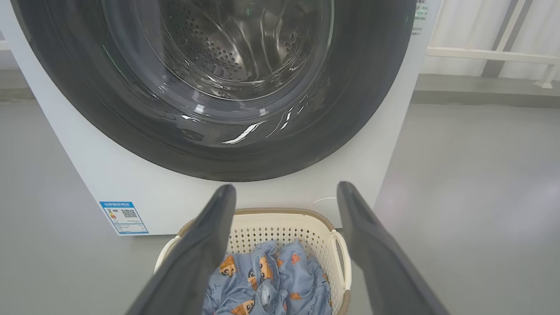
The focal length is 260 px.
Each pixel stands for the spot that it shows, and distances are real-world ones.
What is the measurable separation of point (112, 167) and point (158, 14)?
273 millimetres

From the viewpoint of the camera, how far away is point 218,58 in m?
0.415

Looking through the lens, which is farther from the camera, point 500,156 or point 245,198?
point 500,156

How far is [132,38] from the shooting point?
1.174ft

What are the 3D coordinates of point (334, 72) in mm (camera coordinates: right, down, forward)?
(74, -117, 350)

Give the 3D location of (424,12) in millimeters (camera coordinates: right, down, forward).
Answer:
(189, -190, 319)

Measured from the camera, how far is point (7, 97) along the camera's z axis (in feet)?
3.544

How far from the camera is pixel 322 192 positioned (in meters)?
0.531

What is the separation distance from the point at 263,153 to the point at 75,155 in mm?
325

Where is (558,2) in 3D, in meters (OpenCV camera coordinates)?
(1.199, -0.666, 0.957)

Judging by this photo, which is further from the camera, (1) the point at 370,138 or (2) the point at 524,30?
(2) the point at 524,30

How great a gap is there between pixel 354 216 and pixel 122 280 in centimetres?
61.3

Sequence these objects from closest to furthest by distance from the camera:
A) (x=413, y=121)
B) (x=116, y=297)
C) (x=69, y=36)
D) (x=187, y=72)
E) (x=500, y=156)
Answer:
(x=69, y=36) < (x=187, y=72) < (x=116, y=297) < (x=500, y=156) < (x=413, y=121)

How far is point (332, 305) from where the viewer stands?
440 mm

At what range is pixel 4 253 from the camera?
0.579 meters

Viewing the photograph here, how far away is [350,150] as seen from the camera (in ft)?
1.525

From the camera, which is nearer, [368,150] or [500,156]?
[368,150]

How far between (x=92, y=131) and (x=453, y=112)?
4.176 ft

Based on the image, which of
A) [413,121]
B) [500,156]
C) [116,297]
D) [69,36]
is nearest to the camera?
[69,36]

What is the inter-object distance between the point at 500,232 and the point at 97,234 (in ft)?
3.191

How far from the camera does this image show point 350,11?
0.300 meters

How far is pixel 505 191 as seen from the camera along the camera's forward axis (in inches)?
28.40

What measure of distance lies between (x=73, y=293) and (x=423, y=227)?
769 millimetres
